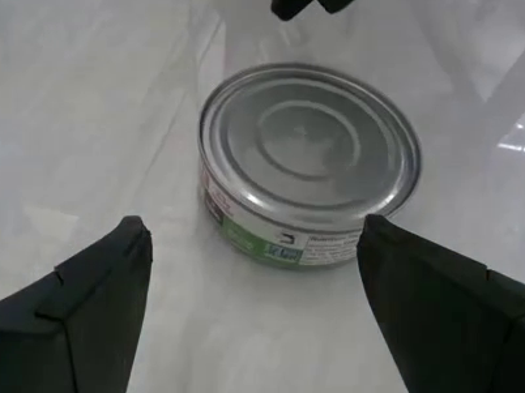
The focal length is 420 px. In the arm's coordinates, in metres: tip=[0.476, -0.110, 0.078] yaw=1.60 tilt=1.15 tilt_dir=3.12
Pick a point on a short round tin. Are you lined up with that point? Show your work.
Short round tin: at (308, 166)
Going straight down, the gripper lands at: (225, 330)
Error right in the picture ≈ 0.025 m
Error up in the picture ≈ 0.044 m
Picture right, in the arm's axes = (cos(yaw), sin(yaw)) = (cos(1.60), sin(1.60)) = (-0.029, 1.000)
Picture up, in the arm's axes = (-sin(yaw), cos(yaw)) = (-1.000, -0.029)
Move = error right * picture right + error up * picture up = 0.025 * (-0.029, 1.000) + 0.044 * (-1.000, -0.029) = (-0.045, 0.024) m
New position = tip + move = (0.476, -0.110) + (-0.045, 0.024) = (0.431, -0.086) m
Distance to move = sqrt((-0.045)^2 + 0.024^2) = 0.051 m
Lined up (within 0.02 m)? 0.051 >= 0.02, so no
